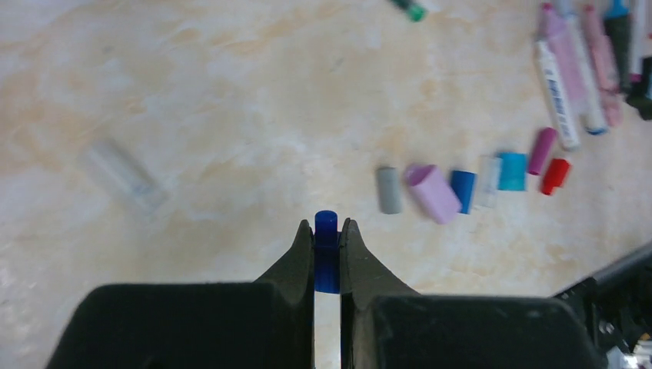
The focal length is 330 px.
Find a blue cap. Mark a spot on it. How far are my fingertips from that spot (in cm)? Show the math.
Where the fingertips would meet: pixel (331, 227), depth ≈ 14.9 cm
Blue cap: pixel (514, 161), depth ≈ 26.5 cm
Forward = object depth − fingertip depth = 26.5 − 14.9 = 11.6 cm
Right of the fingertips ≈ 14.7 cm
Down from the fingertips ≈ -3.8 cm
Straight-line distance = √(forward² + right² + down²) = √(11.6² + 14.7² + (-3.8)²) = 19.1 cm
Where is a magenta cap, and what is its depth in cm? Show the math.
Location: (430, 190)
Edge pixels: (414, 164), (450, 220)
Apparent span = √((450 − 414)² + (220 − 164)²) = 67 px
Physical span ≈ 4.7 cm
Distance = focal length × physical span / apparent span = 330 × 4.7 / 67 = 23.1 cm
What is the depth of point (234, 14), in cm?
17.9
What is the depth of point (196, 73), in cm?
17.3
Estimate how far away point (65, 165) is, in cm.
15.2
